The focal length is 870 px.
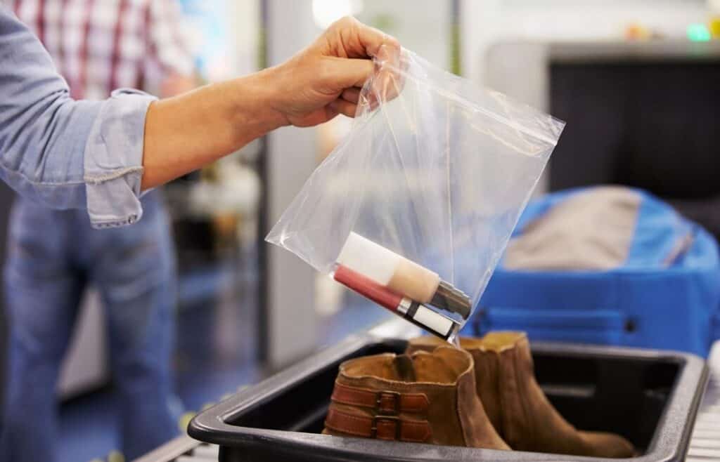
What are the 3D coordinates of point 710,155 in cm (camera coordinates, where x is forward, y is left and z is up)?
(229, -92, 20)

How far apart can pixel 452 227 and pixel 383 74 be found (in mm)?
140

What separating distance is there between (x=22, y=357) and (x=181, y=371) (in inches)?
58.9

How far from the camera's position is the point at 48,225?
1.81 m

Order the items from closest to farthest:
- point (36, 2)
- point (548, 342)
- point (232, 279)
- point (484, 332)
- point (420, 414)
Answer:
point (420, 414), point (548, 342), point (484, 332), point (36, 2), point (232, 279)

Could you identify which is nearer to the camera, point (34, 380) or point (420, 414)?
point (420, 414)

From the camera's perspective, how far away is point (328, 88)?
0.74m

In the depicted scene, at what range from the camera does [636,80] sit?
228cm

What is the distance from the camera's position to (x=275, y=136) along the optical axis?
11.1ft

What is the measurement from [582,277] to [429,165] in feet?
1.66

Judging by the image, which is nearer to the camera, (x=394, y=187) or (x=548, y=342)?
(x=394, y=187)

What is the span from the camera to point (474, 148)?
0.71 metres

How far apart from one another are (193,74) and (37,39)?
4.37 feet

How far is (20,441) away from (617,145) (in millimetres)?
1631

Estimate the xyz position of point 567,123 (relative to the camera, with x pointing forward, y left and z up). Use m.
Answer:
(2.29, -0.55, 0.28)

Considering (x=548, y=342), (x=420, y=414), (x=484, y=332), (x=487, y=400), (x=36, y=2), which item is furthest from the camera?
(x=36, y=2)

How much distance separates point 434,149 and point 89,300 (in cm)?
240

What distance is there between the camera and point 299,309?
3531 mm

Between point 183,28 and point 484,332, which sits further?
point 183,28

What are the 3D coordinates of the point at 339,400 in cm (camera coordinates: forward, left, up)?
(65, 2, -13)

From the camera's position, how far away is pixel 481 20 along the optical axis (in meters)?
3.60

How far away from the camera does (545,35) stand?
4.82 metres

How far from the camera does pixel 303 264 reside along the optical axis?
138 inches
